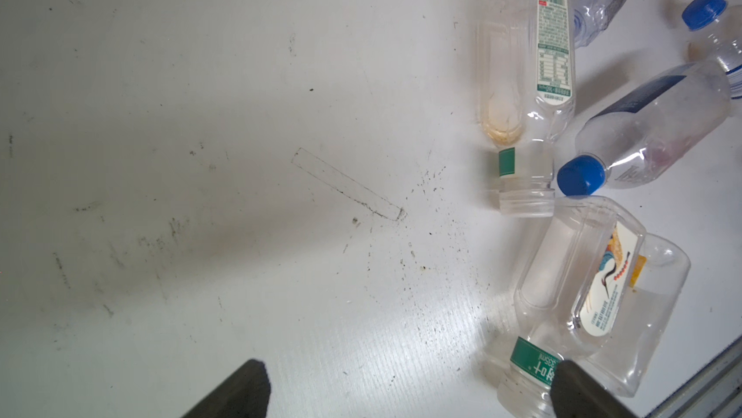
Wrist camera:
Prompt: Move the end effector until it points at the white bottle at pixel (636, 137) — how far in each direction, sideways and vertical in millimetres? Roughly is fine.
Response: 176 mm to the right, 33 mm up

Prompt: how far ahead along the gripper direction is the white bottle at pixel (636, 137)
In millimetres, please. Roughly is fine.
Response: 164 mm

